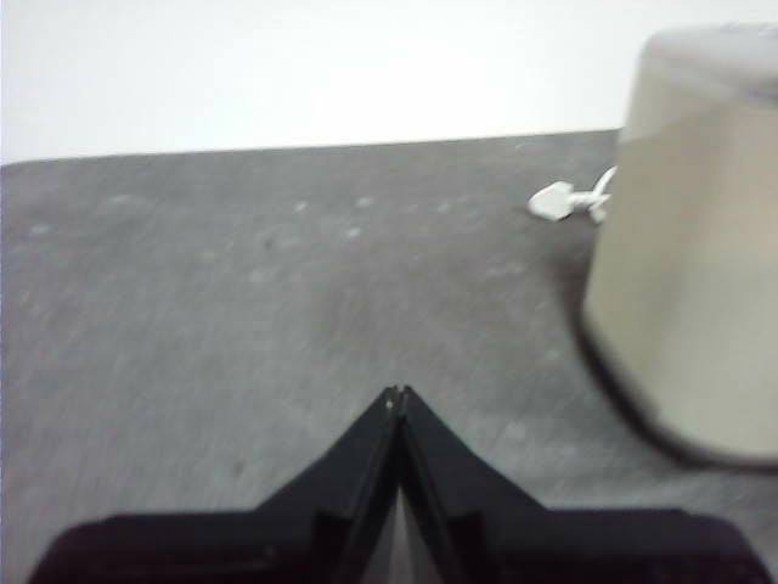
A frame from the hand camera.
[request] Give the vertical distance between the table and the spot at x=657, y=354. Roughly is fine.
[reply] 54mm
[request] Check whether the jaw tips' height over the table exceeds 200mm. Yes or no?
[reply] no
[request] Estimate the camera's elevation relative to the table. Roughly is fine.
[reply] 223mm
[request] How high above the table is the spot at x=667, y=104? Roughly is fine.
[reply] 161mm
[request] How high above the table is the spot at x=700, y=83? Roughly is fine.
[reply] 175mm
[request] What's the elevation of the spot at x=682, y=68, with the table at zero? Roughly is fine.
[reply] 178mm
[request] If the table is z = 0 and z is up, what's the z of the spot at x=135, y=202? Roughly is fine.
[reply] 0mm
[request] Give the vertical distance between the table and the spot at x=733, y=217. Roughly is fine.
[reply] 132mm
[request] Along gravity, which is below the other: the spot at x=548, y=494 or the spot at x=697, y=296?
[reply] the spot at x=548, y=494
